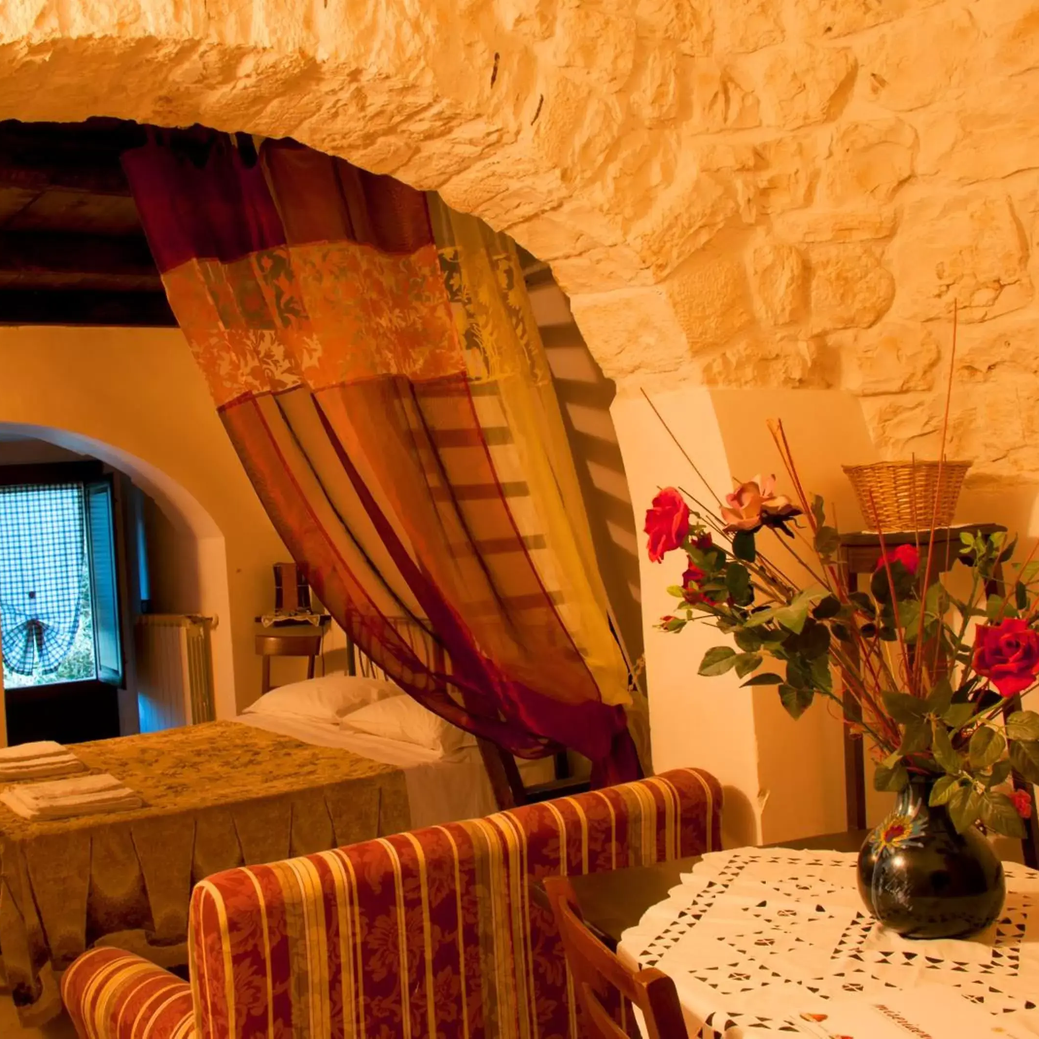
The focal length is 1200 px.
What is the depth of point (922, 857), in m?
1.578
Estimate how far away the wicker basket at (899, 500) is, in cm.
221.7
